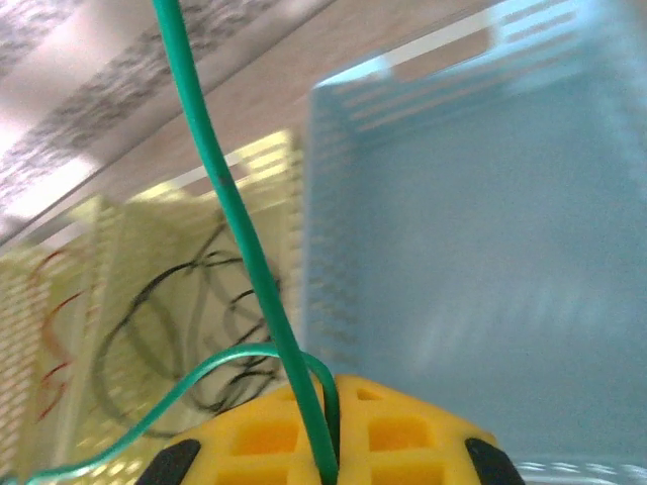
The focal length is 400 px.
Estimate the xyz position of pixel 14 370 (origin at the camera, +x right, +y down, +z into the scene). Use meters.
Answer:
(-0.372, 0.149, 0.473)

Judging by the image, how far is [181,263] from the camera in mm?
443

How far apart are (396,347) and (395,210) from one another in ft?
0.371

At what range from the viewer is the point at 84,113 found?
1.895 ft

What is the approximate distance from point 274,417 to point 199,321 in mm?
348

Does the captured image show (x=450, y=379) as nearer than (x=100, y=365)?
Yes

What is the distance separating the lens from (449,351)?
0.884 feet

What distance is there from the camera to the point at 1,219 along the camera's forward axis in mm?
707

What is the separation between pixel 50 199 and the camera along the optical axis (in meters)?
0.694

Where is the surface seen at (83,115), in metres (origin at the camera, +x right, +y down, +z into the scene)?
(-0.354, -0.193, 0.580)

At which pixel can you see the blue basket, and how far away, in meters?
[485, 263], 0.280 meters

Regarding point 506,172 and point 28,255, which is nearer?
point 506,172

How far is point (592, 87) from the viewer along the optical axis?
11.22 inches

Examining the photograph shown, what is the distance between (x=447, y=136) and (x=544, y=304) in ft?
0.525

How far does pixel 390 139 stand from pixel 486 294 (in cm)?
16.9

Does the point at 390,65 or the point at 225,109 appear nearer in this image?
the point at 390,65

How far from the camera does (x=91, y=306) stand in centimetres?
37.4

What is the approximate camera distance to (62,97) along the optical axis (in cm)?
55.2
